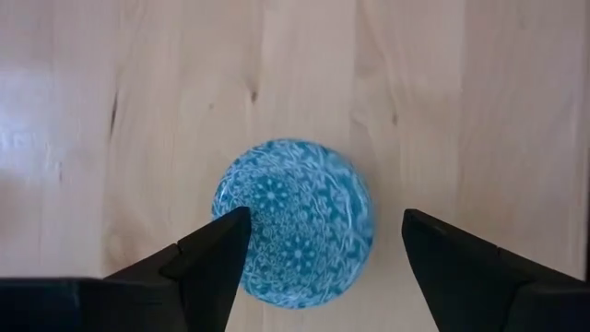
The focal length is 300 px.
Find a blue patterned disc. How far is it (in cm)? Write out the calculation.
Location: (289, 179)
Edge pixels: (265, 143), (330, 299)
Apparent span = √((330 - 265)² + (299 - 143)²) = 169 px
Real span ≈ 6.4 cm
Depth = focal length · real span / apparent span = 300 · 6.4 / 169 = 11.4 cm
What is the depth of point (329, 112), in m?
0.140
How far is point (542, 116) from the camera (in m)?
0.120
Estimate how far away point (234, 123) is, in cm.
15.2
